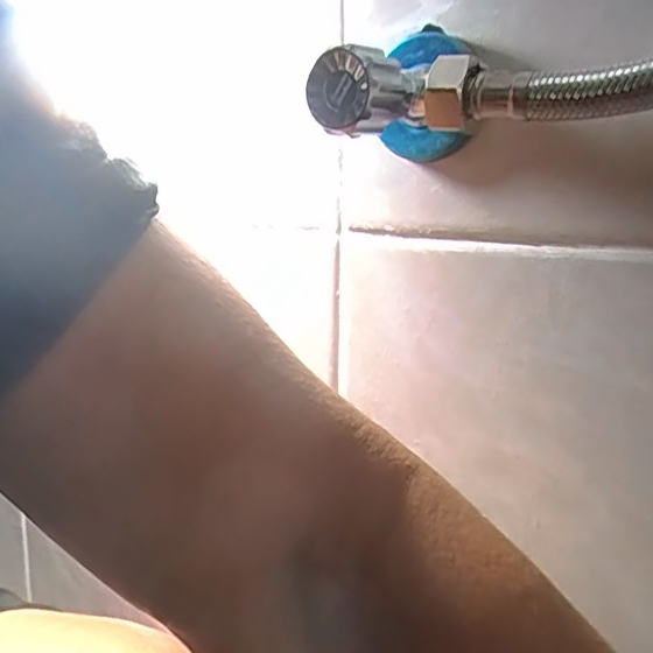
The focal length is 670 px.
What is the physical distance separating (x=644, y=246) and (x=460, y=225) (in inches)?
2.53

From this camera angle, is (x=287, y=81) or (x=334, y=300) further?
(x=287, y=81)

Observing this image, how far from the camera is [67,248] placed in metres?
0.187

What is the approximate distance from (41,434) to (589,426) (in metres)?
0.184

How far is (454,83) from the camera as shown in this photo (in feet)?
0.694

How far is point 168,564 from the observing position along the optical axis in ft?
0.655

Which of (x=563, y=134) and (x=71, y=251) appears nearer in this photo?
(x=71, y=251)

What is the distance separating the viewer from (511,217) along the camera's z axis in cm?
24.3

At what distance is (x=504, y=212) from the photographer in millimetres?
244

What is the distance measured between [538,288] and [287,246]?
0.114 meters

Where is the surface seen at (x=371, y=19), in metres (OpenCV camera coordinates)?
(0.018, -0.121, 0.266)

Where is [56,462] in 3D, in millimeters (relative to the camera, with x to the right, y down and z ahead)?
(-79, 40, 197)

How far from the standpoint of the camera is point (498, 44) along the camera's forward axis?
0.814ft

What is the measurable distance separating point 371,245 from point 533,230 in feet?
0.221

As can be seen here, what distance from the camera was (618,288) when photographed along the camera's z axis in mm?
229

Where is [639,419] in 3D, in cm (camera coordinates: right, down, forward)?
(10.9, 3.2, 23.4)

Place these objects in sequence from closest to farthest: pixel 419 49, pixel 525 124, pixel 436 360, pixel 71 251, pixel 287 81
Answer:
1. pixel 71 251
2. pixel 525 124
3. pixel 419 49
4. pixel 436 360
5. pixel 287 81

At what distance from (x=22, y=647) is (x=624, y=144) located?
0.342 metres

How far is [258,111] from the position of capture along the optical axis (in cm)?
34.0

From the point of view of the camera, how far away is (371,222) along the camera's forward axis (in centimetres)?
27.6

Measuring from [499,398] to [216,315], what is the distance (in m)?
0.122

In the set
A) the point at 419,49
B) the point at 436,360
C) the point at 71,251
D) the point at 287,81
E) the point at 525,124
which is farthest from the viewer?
the point at 287,81

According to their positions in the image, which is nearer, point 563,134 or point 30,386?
point 30,386
